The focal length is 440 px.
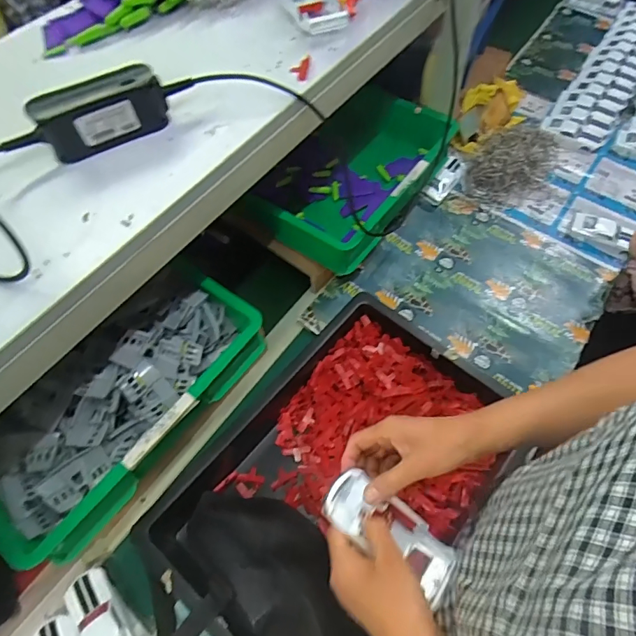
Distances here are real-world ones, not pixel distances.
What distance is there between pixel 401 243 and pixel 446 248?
88 mm

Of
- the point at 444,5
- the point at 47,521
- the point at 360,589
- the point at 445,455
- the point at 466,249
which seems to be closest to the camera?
the point at 360,589

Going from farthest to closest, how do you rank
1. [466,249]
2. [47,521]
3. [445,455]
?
[466,249]
[47,521]
[445,455]

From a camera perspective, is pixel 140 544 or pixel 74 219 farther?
pixel 140 544

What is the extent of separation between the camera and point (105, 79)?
0.41m

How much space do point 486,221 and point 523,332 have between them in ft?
0.83

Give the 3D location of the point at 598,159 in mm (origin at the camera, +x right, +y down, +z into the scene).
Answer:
(606, -343, 944)

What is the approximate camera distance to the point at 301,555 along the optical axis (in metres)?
0.50

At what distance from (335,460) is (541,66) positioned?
108.6cm

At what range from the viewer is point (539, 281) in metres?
0.81

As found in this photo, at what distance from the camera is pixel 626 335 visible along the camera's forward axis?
90.5 cm

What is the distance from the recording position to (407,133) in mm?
877

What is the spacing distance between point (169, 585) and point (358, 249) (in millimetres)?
499

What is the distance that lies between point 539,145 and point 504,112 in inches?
5.66

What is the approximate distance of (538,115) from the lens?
1009 millimetres

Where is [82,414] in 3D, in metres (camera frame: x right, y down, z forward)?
(-0.270, 0.110, 0.515)

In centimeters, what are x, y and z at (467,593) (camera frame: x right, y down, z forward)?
(10.6, 19.5, 31.4)

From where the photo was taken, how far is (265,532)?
0.52 m

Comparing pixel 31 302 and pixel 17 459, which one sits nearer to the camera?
pixel 31 302

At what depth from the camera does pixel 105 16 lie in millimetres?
541

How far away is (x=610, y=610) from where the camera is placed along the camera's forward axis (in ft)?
0.54

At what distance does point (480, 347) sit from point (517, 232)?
283 millimetres

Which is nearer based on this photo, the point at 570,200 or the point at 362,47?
the point at 362,47
